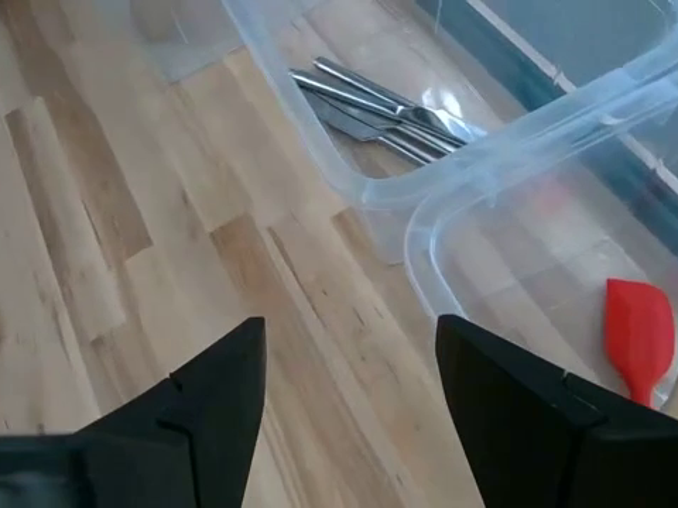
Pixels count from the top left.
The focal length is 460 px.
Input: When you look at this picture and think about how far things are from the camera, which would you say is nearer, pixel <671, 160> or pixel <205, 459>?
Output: Pixel <205, 459>
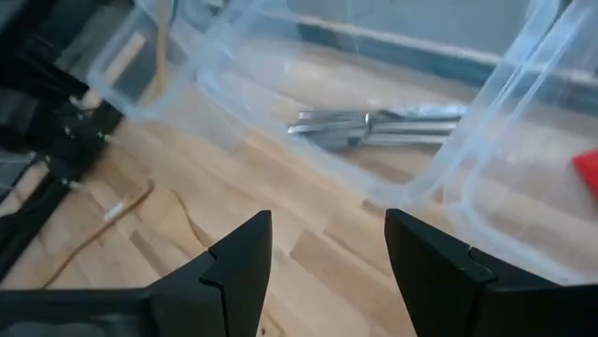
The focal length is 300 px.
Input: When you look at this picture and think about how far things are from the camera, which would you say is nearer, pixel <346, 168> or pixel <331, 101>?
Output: Pixel <346, 168>
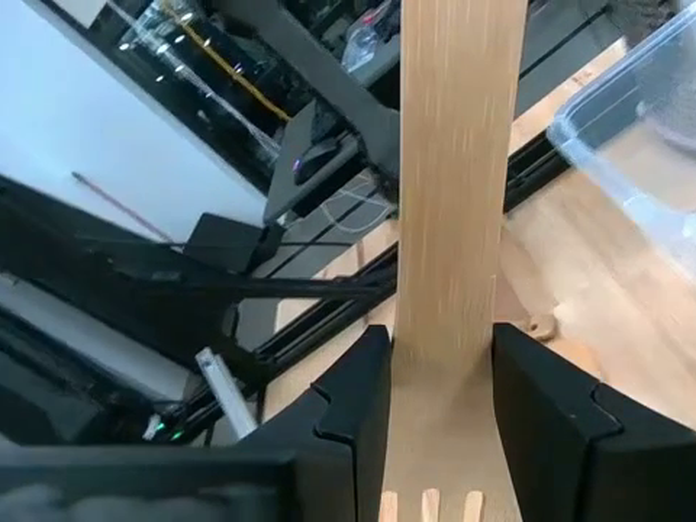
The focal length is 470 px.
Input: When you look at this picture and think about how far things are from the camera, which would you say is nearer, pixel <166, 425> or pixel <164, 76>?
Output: Pixel <166, 425>
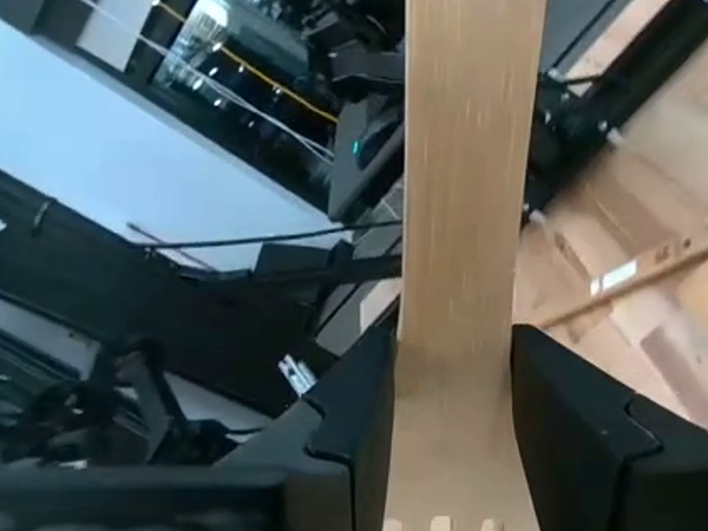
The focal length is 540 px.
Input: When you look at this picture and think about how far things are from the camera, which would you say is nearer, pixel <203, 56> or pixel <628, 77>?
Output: Pixel <628, 77>
